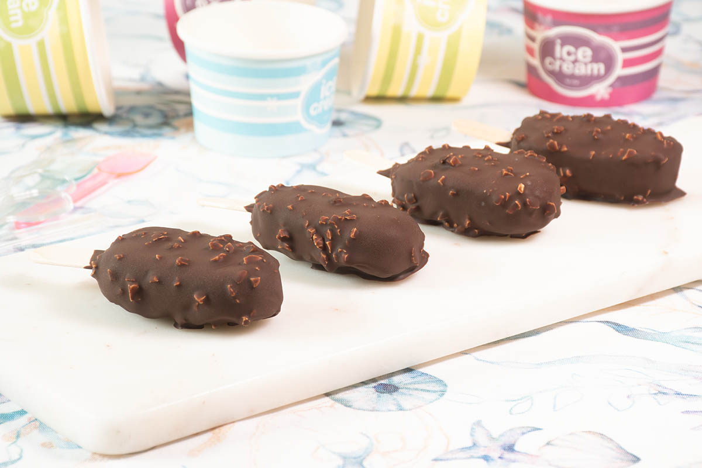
**Could you tell me how far apart the pink plastic spoon at [103, 178] and the wooden popsicle stick at [62, 256] really are (m)? Digits only.**
0.134

**Grasp planning: width of the wooden popsicle stick at [62, 256] (m)? Digits only.**
0.008

